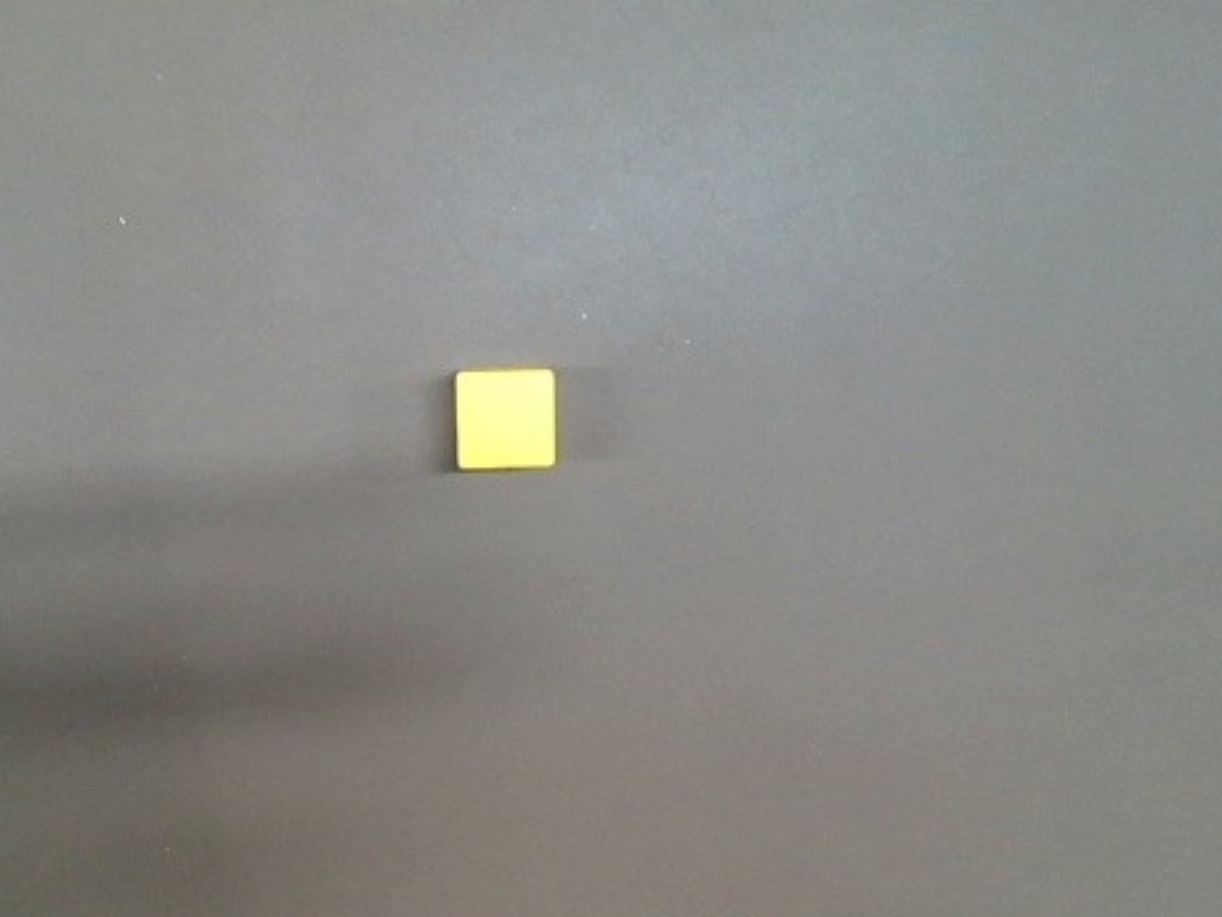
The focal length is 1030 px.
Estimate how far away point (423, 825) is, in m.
0.640
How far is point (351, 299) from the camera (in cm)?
56.3
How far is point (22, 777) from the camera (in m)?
0.638
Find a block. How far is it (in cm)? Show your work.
Location: (506, 418)
Opposite edges: (456, 421), (557, 417)
Size in the image = √((557 − 456)² + (421 − 417)²) = 101 px
Real size ≈ 5.3 cm
Distance from the camera = focal length × real size / size in the image = 1030 × 5.3 / 101 = 54.0 cm
